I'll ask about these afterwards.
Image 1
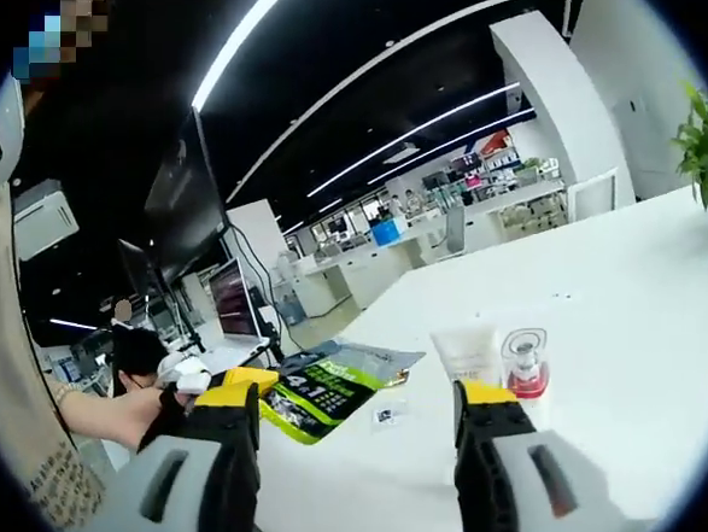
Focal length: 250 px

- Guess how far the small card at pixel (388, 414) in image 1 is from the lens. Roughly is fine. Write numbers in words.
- thirty-seven centimetres
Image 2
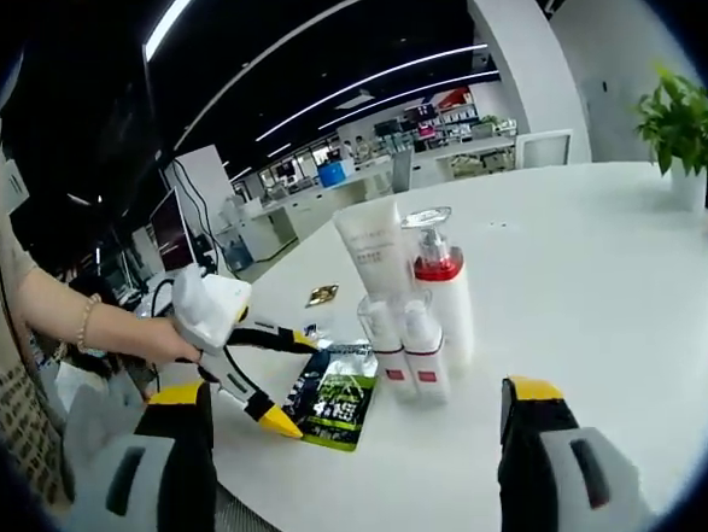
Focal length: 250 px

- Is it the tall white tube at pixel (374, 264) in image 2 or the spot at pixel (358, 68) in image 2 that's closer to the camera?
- the tall white tube at pixel (374, 264) in image 2
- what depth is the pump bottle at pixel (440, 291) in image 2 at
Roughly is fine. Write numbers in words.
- nineteen centimetres
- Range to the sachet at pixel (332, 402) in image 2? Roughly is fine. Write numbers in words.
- twenty-six centimetres
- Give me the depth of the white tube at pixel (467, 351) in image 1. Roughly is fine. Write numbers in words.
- nineteen centimetres
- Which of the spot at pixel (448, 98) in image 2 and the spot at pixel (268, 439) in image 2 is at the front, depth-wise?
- the spot at pixel (268, 439) in image 2
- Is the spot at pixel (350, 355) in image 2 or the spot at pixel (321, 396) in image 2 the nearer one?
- the spot at pixel (321, 396) in image 2
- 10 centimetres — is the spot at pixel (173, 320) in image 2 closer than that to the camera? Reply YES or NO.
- NO
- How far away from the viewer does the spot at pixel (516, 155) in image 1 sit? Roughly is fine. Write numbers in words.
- four hundred twenty-nine centimetres
